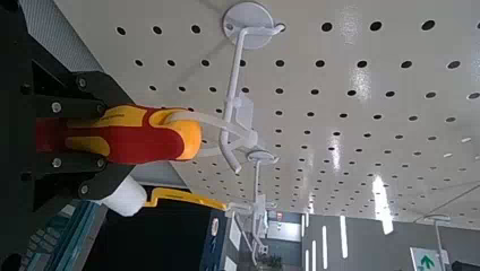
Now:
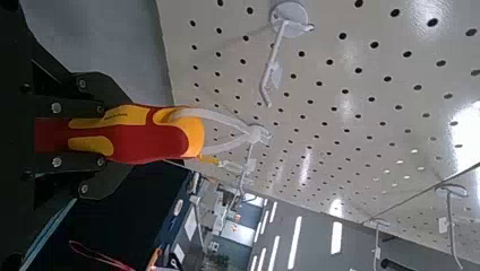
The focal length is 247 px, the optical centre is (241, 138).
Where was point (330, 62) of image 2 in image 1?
[320, 64]
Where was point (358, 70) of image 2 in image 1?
[361, 64]
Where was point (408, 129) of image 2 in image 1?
[450, 117]
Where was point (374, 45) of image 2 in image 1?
[375, 27]
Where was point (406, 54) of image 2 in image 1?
[427, 26]
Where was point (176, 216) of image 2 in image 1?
[215, 236]
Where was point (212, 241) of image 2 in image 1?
[260, 244]
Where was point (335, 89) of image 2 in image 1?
[338, 93]
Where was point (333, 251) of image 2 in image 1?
[386, 231]
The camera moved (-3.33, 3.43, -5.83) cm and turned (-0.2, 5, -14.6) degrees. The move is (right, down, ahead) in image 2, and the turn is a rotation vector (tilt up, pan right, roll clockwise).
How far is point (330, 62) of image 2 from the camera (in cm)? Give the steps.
Same point in image 1: (320, 64)
Lens distortion: small
Corrected for the turn = (320, 64) rotated by (0.2, -5, 14.6) degrees = (313, 84)
Shift in y = 84 − 62 = 22 px
Pixels from centre = 84 − 138 = -54 px
Depth = (focal length × move down − pixels from centre × move ahead) / shift = (247 × 3.43 − (-54) × (-5.83)) / 22 = (847.21 − 314.82) / 22 = 532.39 / 22 = 24.2 cm
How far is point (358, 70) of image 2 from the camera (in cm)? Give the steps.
Same point in image 1: (361, 64)
Lens distortion: small
Corrected for the turn = (361, 64) rotated by (0.2, -5, 14.6) degrees = (350, 95)
Shift in y = 95 − 70 = 25 px
Pixels from centre = 95 − 138 = -43 px
Depth = (focal length × move down − pixels from centre × move ahead) / shift = (247 × 3.43 − (-43) × (-5.83)) / 25 = (847.21 − 250.69) / 25 = 596.52 / 25 = 23.9 cm
